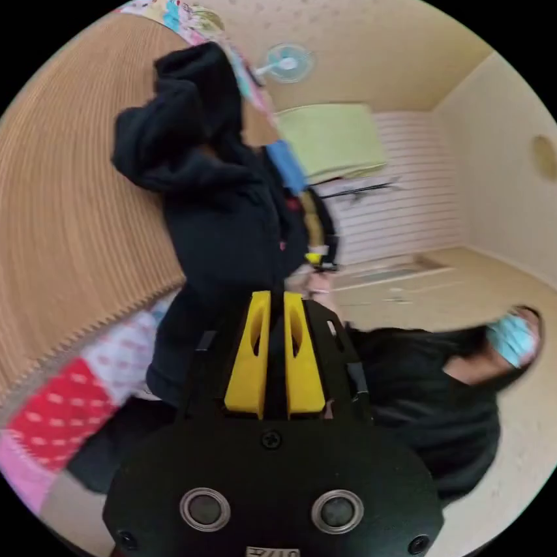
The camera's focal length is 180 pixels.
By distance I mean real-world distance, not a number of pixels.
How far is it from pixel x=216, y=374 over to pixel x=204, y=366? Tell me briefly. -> Approximately 0.7 centimeters.
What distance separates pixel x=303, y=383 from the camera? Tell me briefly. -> About 6.5 centimeters from the camera.
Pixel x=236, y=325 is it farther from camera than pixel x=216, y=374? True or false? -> True
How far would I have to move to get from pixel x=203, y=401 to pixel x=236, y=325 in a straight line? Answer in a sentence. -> I'd say 4.3 centimeters.
